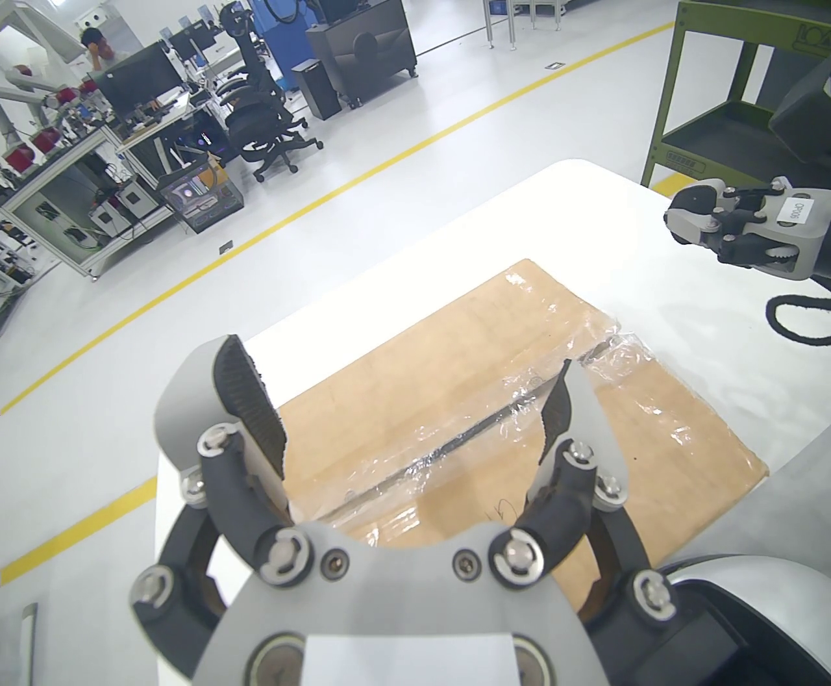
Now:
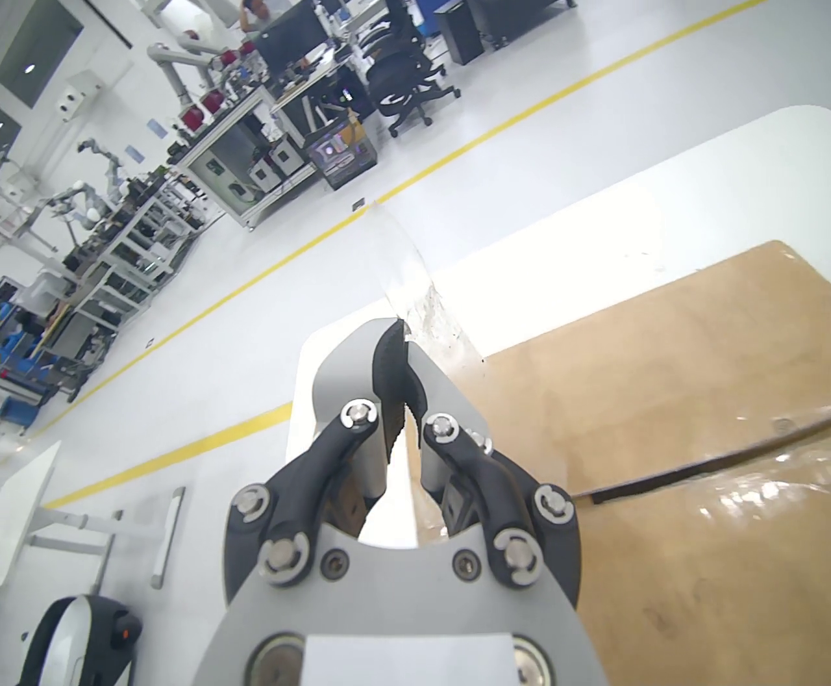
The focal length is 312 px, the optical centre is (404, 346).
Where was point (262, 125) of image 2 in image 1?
[107, 165]
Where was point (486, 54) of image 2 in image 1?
[344, 112]
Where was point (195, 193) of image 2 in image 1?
[20, 242]
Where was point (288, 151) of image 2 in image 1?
[139, 192]
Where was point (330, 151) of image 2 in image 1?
[189, 193]
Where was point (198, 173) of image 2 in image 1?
[26, 219]
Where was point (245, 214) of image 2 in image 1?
[86, 261]
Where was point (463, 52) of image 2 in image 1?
[322, 108]
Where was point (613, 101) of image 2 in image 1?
[450, 158]
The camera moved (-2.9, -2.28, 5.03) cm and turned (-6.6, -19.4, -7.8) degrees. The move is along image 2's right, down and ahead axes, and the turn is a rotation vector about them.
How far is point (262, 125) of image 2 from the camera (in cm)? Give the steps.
Match in image 1: (107, 165)
Lens distortion: too large to triangulate
Depth by eye ≈ 313.6 cm
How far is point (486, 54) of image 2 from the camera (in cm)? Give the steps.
Match in image 1: (344, 112)
Lens distortion: too large to triangulate
Depth by eye ≈ 264.0 cm
